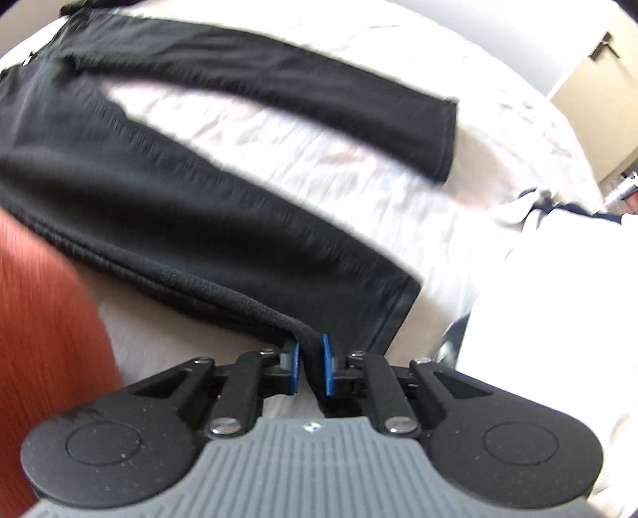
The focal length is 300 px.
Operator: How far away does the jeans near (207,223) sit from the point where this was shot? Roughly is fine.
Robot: Roughly 0.20 metres.
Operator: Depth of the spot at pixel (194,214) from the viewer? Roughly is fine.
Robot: The camera is 0.20 metres from the spot at pixel (194,214).
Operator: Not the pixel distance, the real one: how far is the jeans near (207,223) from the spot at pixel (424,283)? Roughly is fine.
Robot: Close to 0.19 metres.
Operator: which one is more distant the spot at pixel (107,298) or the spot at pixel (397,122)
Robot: The spot at pixel (397,122), I'd say.
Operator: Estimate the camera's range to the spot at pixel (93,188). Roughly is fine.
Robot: The spot at pixel (93,188) sits about 0.18 metres away.
